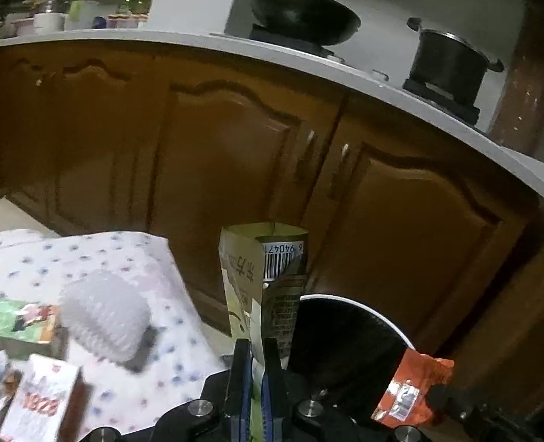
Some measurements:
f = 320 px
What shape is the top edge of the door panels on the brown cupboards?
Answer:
The top edge of the panels is curved, like an arch.
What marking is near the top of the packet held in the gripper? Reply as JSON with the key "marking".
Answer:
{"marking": "barcode"}
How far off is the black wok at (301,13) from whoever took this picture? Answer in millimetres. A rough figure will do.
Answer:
682 mm
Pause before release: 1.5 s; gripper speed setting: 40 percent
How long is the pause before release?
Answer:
The pause before release is 1.5 s.
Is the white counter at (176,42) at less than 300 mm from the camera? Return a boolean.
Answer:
false
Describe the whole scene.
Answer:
This is a kitchen with brown wooden cupboards under a pale countertop, where dark cookware sits. In front, a gripper holds a packet near a dark round container, and an orange packet is close by on the right. On the left is a pale patterned surface with a crumpled whitish item and several packages on it.
